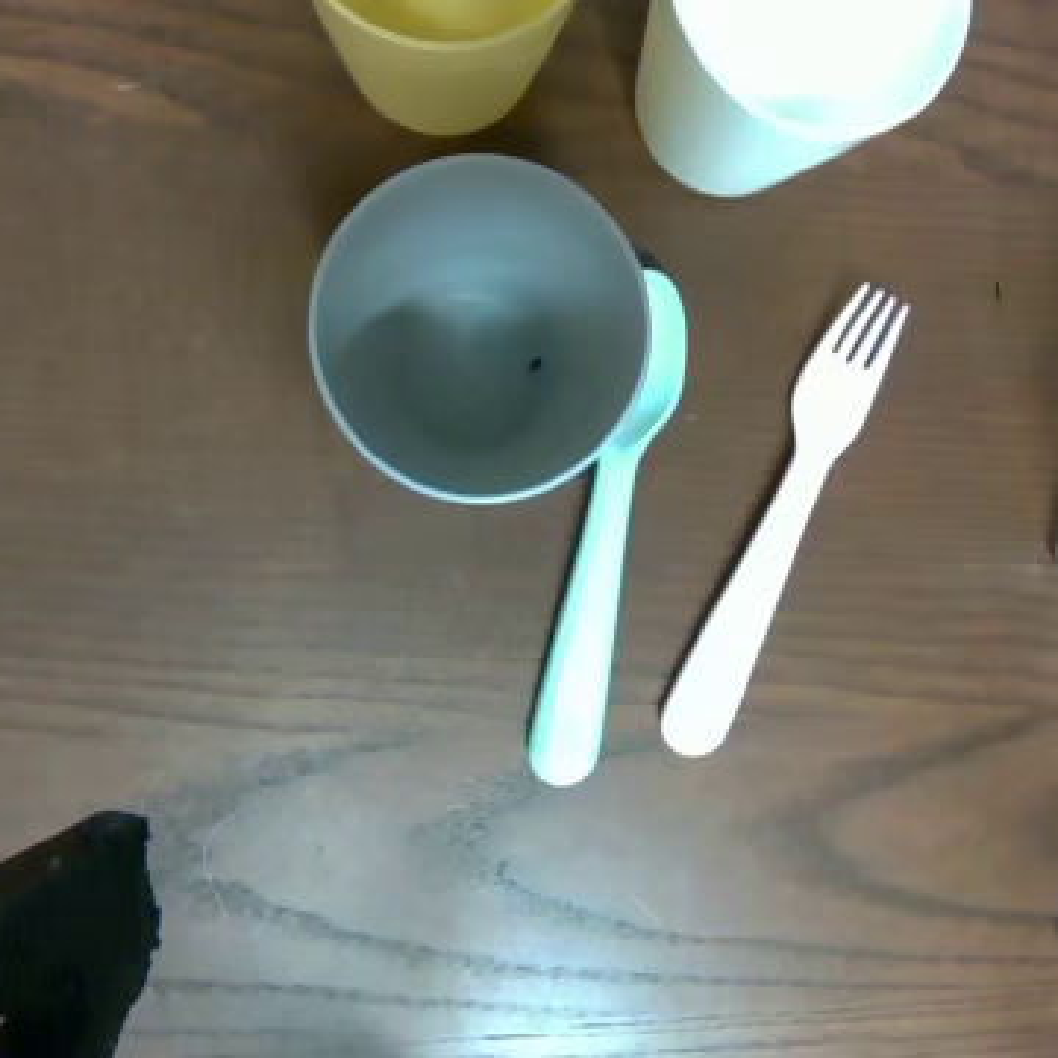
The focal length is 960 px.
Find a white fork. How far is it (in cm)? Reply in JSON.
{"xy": [839, 380], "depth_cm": 31.0}
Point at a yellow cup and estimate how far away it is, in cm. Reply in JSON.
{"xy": [442, 57], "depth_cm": 21.8}
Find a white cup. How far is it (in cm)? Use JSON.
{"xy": [780, 77], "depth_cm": 21.9}
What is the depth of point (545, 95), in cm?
29.5
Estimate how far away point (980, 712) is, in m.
0.328
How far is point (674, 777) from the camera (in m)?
0.310
